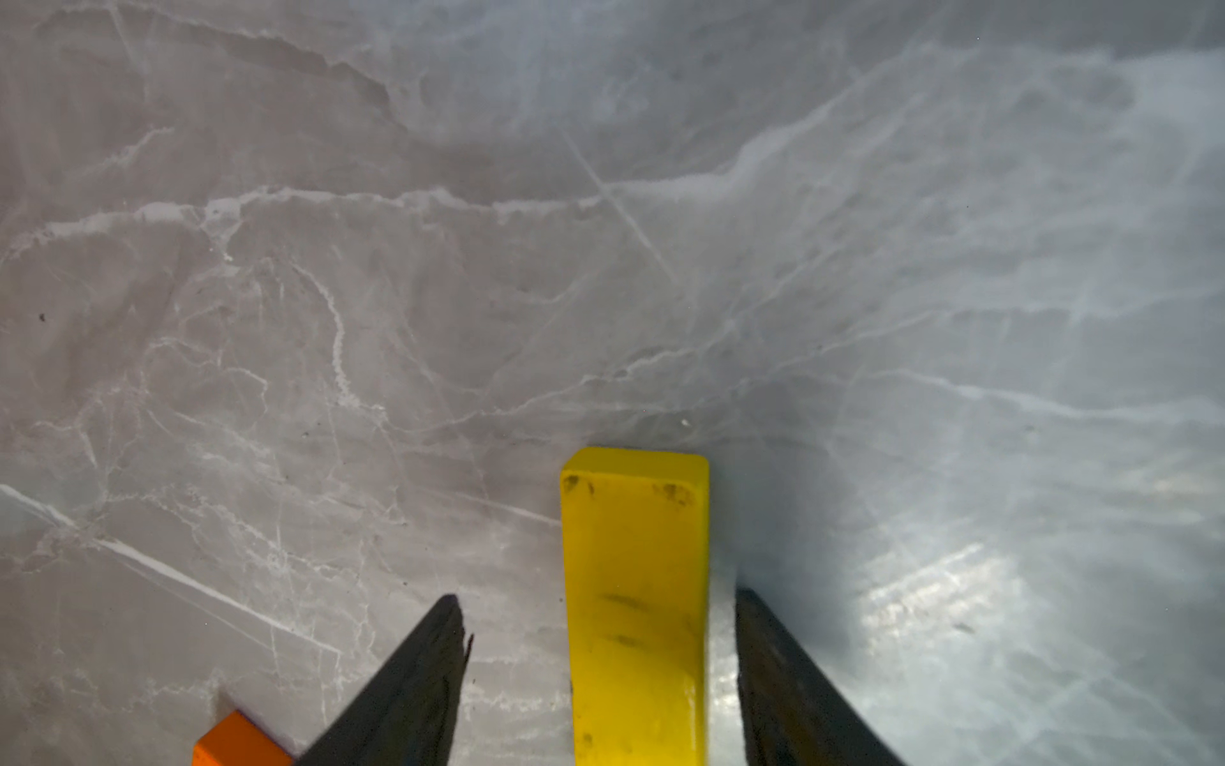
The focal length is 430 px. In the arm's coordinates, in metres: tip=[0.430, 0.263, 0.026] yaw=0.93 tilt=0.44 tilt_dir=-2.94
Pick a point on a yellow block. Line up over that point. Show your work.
Yellow block: pixel (637, 596)
Where the gripper would land: (602, 619)
Offset right in the picture ≈ 0.008 m
Offset up in the picture ≈ 0.009 m
Picture right, in the arm's axes = (cos(yaw), sin(yaw)) = (cos(0.93), sin(0.93)) = (0.598, 0.802)
Picture up, in the arm's axes = (-sin(yaw), cos(yaw)) = (-0.802, 0.598)
Move = offset right * picture right + offset up * picture up = 0.008 * (0.598, 0.802) + 0.009 * (-0.802, 0.598) = (-0.002, 0.012) m
Goal = tip + move = (0.430, 0.263) + (-0.002, 0.012) = (0.428, 0.275) m
Distance to move = sqrt((-0.002)^2 + 0.012^2) = 0.012 m
Already lined up (within 0.02 m)? 0.012 < 0.02, so yes
